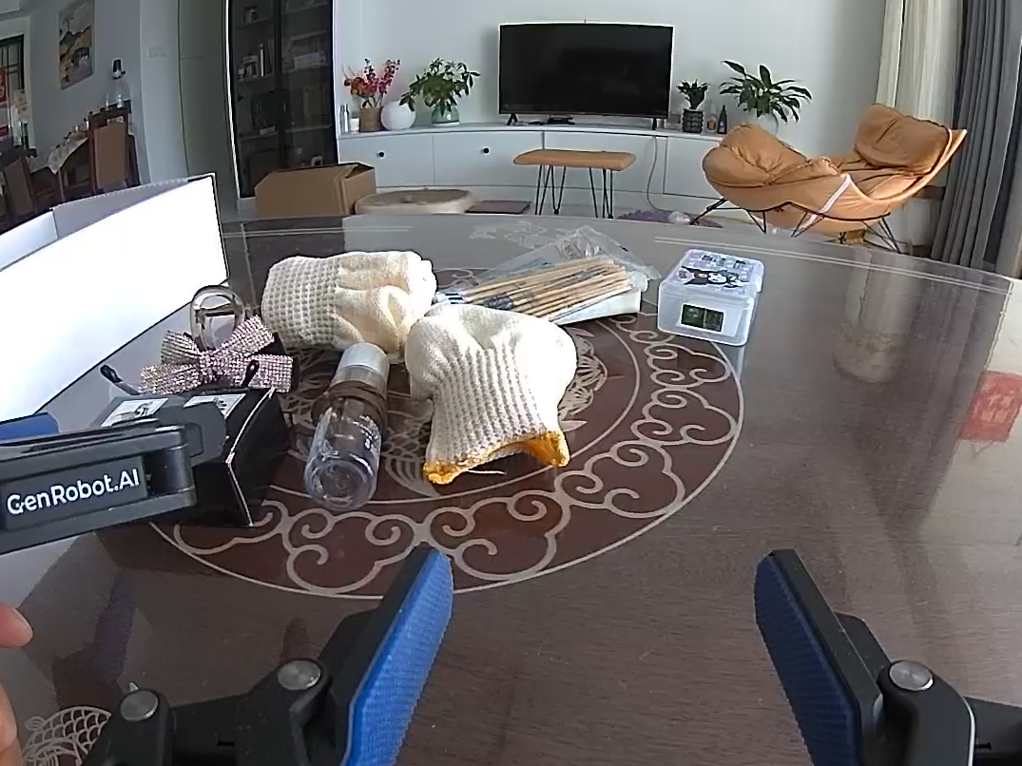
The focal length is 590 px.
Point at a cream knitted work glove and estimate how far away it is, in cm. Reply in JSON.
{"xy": [494, 371], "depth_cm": 24.4}
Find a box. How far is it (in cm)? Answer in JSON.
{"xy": [294, 191], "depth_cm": 261.7}
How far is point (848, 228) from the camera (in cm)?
183.1
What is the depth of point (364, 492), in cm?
22.4
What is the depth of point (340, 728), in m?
0.063
